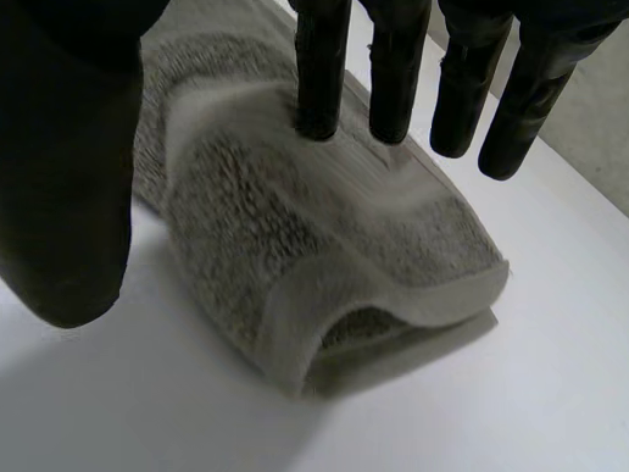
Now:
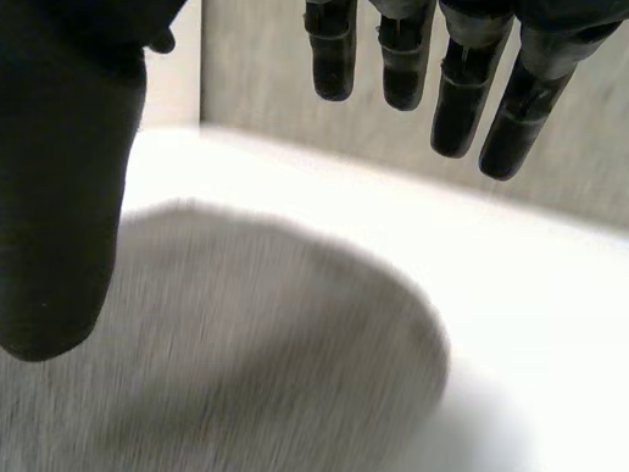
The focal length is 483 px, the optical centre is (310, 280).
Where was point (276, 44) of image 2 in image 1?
out of view
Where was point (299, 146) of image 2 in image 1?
out of view
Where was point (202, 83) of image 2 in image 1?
out of view
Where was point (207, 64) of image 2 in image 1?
out of view
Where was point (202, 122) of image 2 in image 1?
out of view
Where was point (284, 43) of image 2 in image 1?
out of view
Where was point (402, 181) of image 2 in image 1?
out of view
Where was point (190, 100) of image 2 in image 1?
out of view
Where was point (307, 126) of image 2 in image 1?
out of view
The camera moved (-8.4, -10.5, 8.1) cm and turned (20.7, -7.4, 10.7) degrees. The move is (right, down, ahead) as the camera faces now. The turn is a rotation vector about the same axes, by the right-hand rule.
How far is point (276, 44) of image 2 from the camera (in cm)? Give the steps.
Same point in image 1: out of view, so can't triangulate
Depth ~ 79.7 cm
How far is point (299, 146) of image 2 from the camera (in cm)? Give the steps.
Same point in image 1: out of view, so can't triangulate
Depth ~ 80.9 cm
